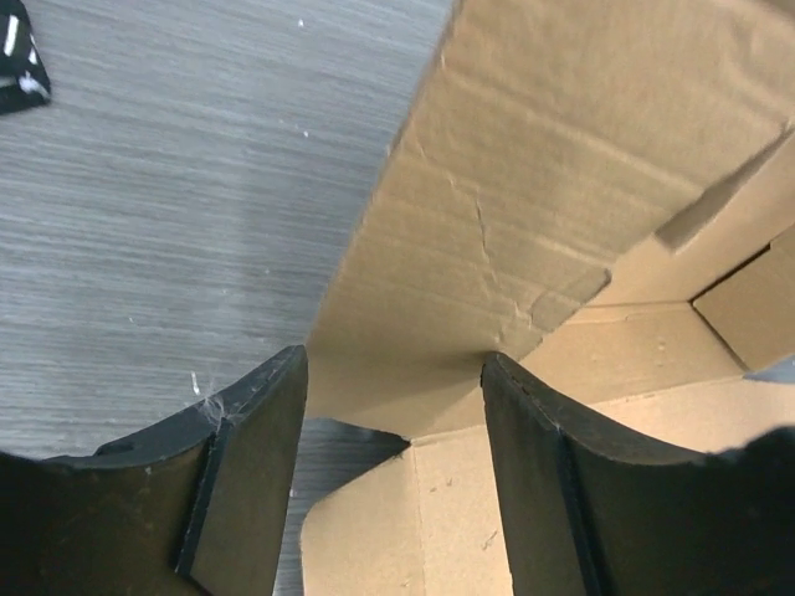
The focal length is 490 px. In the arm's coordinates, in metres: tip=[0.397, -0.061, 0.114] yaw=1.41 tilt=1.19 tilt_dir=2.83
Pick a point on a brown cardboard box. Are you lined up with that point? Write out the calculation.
Brown cardboard box: at (591, 148)
Where the gripper would land if lowered vertically: (391, 355)
Offset right in the picture ≈ 0.014 m
Offset up in the picture ≈ 0.032 m
Picture right, in the arm's axes = (cos(yaw), sin(yaw)) = (cos(1.41), sin(1.41)) = (0.160, 0.987)
Picture up, in the arm's axes = (-sin(yaw), cos(yaw)) = (-0.987, 0.160)
Move = offset right * picture right + offset up * picture up = 0.014 * (0.160, 0.987) + 0.032 * (-0.987, 0.160) = (-0.029, 0.019) m
New position = tip + move = (0.397, -0.061) + (-0.029, 0.019) = (0.368, -0.042) m
Distance to move = sqrt((-0.029)^2 + 0.019^2) = 0.035 m
Lined up (within 0.02 m)? 0.035 >= 0.02, so no
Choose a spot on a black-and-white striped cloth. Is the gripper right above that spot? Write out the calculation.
Black-and-white striped cloth: at (26, 90)
Where the gripper would land if lowered vertically: (391, 355)
Offset right in the picture ≈ -0.143 m
Offset up in the picture ≈ 0.124 m
Picture right, in the arm's axes = (cos(yaw), sin(yaw)) = (cos(1.41), sin(1.41)) = (0.160, 0.987)
Picture up, in the arm's axes = (-sin(yaw), cos(yaw)) = (-0.987, 0.160)
Move = offset right * picture right + offset up * picture up = -0.143 * (0.160, 0.987) + 0.124 * (-0.987, 0.160) = (-0.145, -0.121) m
New position = tip + move = (0.397, -0.061) + (-0.145, -0.121) = (0.252, -0.182) m
Distance to move = sqrt((-0.145)^2 + (-0.121)^2) = 0.189 m
Lined up (within 0.02 m)? 0.189 >= 0.02, so no
